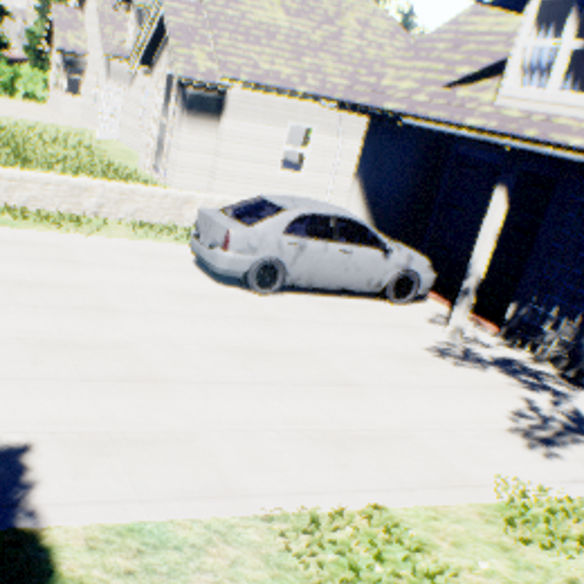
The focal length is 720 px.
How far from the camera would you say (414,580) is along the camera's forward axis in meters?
5.85

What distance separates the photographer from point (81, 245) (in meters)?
14.0

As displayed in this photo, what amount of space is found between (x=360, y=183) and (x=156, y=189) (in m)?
4.74

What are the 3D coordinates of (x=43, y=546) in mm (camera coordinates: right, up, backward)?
(-1905, -1953, -5094)

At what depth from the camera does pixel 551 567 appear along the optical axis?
6.69 m

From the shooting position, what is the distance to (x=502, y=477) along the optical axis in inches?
325

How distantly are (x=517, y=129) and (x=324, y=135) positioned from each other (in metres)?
12.6

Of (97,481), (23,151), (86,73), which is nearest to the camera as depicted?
(97,481)

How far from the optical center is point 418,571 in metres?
6.03

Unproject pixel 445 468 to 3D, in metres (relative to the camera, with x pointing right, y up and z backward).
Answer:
(1.67, -2.00, -8.13)

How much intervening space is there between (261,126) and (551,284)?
41.6 feet

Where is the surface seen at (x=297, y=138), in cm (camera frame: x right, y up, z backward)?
(-1, 777, -3956)

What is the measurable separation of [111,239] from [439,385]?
7.68 meters

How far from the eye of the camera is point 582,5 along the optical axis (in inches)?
478

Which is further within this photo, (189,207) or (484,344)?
(189,207)

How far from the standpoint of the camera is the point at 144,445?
6.95m

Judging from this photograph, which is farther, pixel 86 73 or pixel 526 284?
pixel 86 73

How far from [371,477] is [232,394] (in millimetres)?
2094

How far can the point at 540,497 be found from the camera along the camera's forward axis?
26.2 ft

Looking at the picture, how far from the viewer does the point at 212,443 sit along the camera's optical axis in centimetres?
735

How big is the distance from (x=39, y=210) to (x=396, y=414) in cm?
1032

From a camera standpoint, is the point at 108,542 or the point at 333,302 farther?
the point at 333,302

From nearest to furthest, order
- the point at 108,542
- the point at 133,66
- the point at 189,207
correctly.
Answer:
1. the point at 108,542
2. the point at 189,207
3. the point at 133,66
